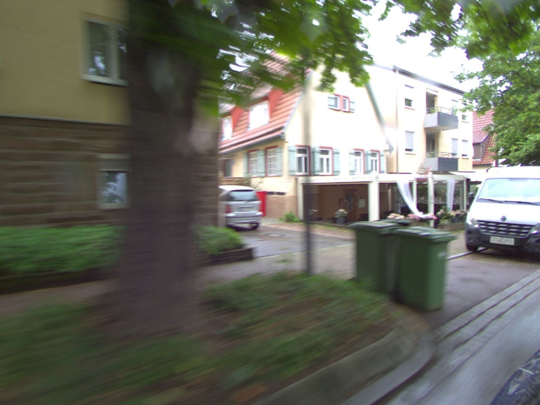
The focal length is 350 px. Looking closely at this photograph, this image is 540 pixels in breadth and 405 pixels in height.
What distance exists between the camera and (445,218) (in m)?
15.5

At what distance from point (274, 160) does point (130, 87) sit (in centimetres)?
1496

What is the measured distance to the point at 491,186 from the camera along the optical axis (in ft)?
36.4

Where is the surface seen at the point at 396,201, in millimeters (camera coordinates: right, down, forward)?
(7354, -83, 20848)

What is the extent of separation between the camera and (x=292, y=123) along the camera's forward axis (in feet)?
53.4

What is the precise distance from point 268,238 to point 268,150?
7.37 metres

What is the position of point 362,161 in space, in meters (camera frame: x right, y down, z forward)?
(5.09, -2.21, 19.51)

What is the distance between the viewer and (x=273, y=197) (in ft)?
54.3

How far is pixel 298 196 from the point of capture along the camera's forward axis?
16.3 m

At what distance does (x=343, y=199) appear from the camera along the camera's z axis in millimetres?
17653

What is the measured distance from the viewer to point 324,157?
17.7 meters

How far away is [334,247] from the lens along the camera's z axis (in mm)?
9679

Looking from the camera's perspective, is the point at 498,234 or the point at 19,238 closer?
the point at 19,238

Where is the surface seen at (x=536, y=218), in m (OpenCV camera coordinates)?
(6.43, 0.38, 8.82)

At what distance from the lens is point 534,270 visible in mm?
7695

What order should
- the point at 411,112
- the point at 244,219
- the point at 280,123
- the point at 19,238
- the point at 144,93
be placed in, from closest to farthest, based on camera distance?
the point at 144,93
the point at 19,238
the point at 244,219
the point at 280,123
the point at 411,112

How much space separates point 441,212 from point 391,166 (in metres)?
6.69

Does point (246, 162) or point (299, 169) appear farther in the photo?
point (246, 162)

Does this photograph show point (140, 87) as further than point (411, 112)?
No

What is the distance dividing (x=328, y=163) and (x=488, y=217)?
941 centimetres

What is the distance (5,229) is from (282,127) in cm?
1193

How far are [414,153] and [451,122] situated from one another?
3535mm

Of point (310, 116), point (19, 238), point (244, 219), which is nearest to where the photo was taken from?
point (310, 116)
